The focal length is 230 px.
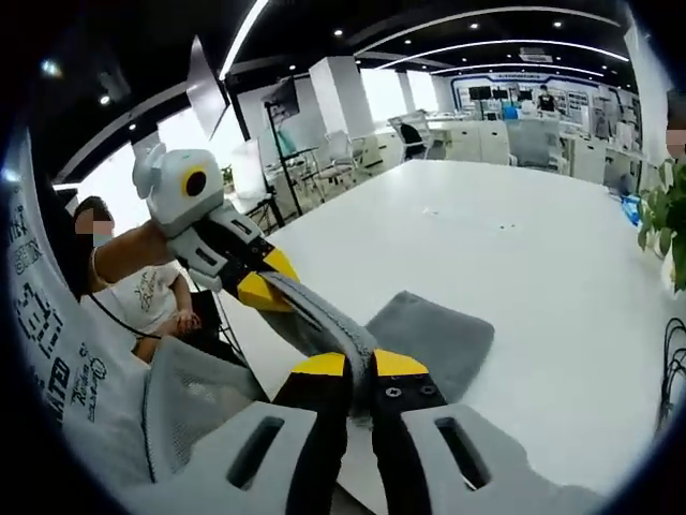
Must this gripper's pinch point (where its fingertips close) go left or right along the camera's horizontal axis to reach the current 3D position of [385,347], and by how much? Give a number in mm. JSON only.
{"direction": "right", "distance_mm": 35}

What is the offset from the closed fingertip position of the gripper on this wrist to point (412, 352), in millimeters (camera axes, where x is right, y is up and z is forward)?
(72, -90, 167)

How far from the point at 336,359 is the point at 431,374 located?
228 mm

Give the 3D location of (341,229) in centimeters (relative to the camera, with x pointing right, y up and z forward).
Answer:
(-3.8, 6.7, 69.4)

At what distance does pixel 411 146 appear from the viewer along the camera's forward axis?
2347 mm

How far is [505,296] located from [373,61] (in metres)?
6.360

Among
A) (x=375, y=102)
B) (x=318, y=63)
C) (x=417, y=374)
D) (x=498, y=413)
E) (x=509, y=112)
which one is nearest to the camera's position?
(x=417, y=374)

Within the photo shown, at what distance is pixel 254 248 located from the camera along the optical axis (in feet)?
0.642

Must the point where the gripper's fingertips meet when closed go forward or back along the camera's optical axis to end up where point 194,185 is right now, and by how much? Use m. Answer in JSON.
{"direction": "forward", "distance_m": 0.028}

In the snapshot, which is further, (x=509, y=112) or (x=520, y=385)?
(x=509, y=112)

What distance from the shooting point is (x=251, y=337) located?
1.318ft

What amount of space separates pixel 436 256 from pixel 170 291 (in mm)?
963

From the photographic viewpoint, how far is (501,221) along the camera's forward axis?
500 mm

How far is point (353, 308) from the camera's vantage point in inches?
16.04

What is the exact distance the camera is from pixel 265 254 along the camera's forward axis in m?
0.195

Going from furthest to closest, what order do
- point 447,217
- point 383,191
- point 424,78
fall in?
point 424,78 > point 383,191 > point 447,217

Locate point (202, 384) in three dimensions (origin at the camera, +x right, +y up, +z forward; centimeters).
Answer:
(-21.8, -19.2, 22.8)

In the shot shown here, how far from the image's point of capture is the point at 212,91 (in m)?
0.512

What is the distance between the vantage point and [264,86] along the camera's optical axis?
151.39 inches

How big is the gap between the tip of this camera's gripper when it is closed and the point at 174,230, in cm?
18.9

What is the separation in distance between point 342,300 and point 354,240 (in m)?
0.220

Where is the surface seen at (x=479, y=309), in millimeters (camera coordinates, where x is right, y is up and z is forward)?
(205, -95, 321)

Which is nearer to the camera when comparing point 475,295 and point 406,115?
point 475,295

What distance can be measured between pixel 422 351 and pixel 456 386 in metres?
0.075

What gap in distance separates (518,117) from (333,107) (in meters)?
3.406

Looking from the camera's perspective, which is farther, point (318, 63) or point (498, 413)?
point (318, 63)

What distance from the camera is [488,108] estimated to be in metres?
4.087
